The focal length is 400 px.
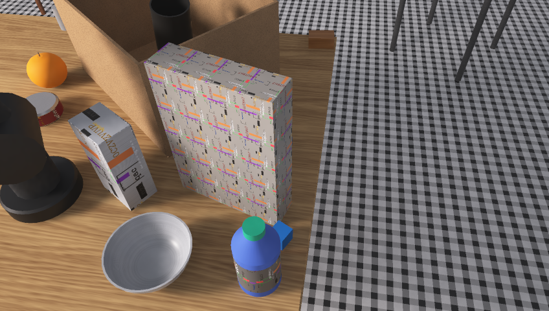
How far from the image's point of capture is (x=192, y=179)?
71.2cm

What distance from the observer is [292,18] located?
7.933 feet

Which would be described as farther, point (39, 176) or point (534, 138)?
point (534, 138)

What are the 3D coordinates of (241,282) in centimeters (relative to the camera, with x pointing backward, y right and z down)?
(-58.7, -4.8, 18.5)

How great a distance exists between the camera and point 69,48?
107.9cm

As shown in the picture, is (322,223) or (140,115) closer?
(140,115)

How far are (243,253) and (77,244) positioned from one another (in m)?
0.323

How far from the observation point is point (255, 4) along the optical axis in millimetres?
820

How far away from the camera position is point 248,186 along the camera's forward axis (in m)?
0.638

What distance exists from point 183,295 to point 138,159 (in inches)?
9.13

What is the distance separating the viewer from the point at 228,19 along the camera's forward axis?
3.052 ft

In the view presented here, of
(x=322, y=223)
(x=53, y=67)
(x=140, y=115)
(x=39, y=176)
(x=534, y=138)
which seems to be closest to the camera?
(x=39, y=176)

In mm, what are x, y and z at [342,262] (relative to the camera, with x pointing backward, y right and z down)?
(-1338, 228, 355)

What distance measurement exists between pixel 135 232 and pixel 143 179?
94mm

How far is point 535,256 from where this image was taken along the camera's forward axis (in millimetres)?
1333

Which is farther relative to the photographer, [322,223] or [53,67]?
[322,223]

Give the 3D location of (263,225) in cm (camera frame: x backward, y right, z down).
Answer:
(-52.1, -1.4, 9.0)

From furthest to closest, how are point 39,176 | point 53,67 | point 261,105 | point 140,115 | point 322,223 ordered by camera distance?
point 322,223
point 53,67
point 140,115
point 39,176
point 261,105

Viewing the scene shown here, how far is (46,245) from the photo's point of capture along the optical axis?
0.673 m

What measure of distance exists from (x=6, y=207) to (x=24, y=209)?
0.036 m

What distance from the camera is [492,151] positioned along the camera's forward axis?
64.97 inches

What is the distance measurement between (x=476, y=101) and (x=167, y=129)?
1.668 meters

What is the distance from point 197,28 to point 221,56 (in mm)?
376
